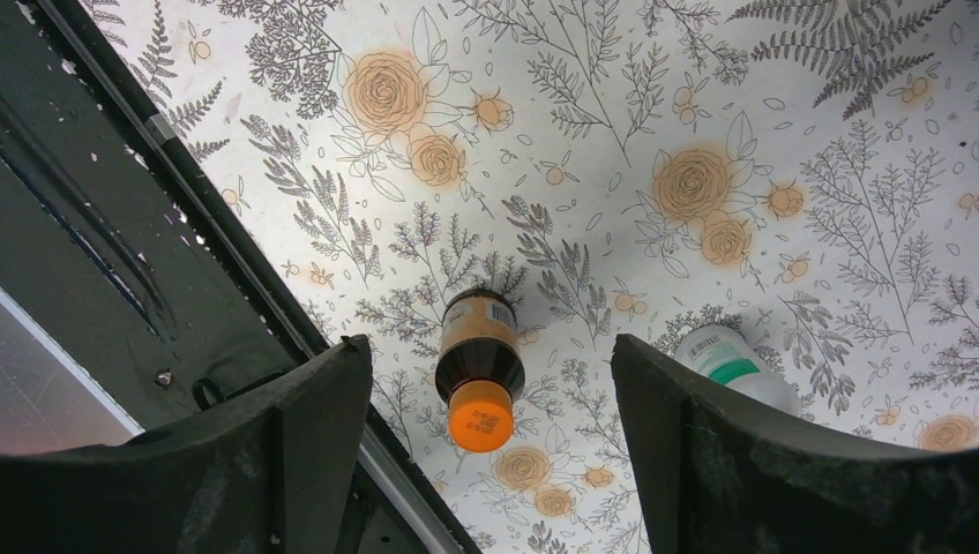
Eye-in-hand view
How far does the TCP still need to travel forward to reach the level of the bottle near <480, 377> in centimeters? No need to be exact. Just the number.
3

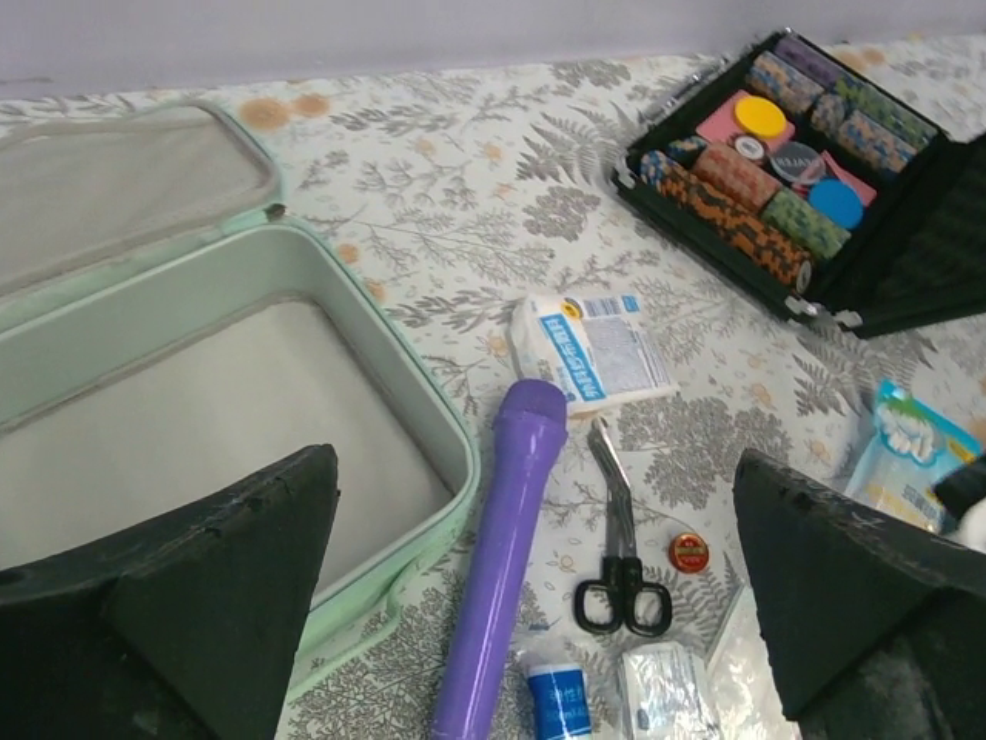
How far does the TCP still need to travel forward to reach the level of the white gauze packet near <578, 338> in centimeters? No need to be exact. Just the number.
25

